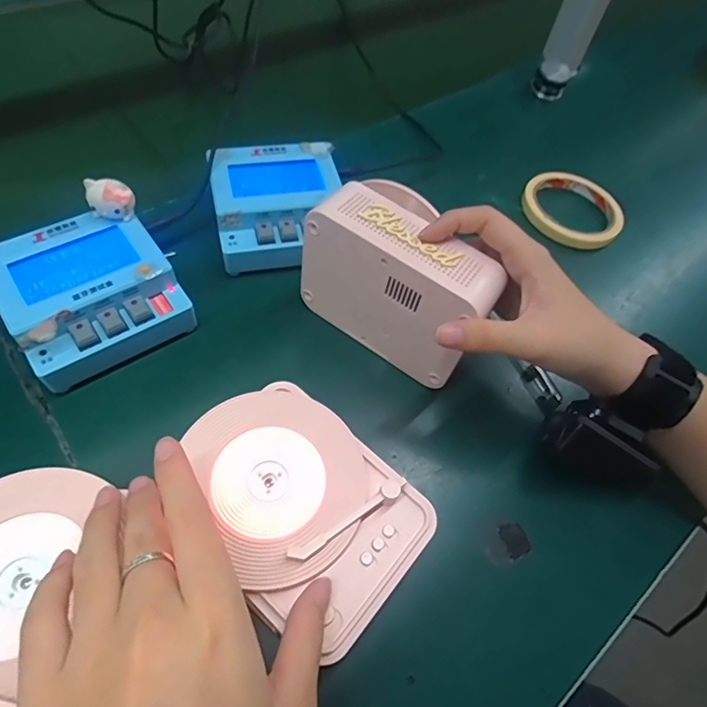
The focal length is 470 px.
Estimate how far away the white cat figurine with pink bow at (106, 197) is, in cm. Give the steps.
Edges: (85, 198), (135, 198)
Actual span ≈ 3.4 cm
Apparent span = 135 − 85 = 50 px
Distance from the camera = focal length × actual span ÷ apparent span = 470 × 3.4 ÷ 50 = 32.0 cm
